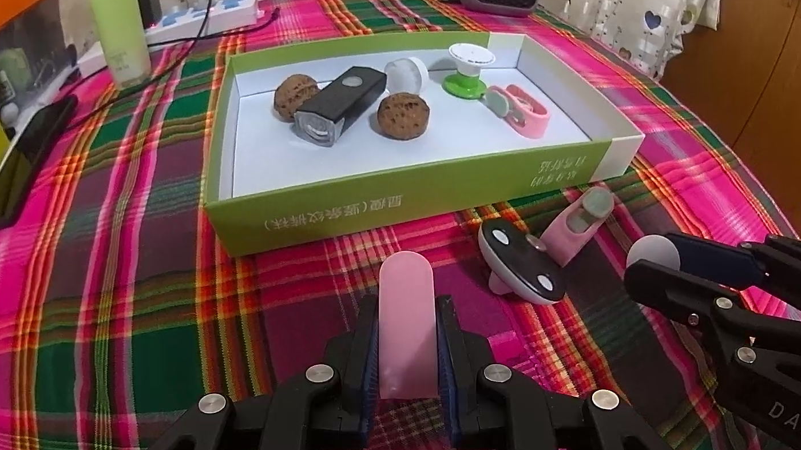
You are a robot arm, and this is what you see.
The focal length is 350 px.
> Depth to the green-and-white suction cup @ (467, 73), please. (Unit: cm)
23.2
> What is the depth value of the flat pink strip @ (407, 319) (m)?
0.105
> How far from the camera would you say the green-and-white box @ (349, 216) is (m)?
0.148
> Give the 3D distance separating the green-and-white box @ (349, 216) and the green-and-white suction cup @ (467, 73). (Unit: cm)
14.8
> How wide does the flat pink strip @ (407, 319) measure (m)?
0.017
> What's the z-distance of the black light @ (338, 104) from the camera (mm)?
188
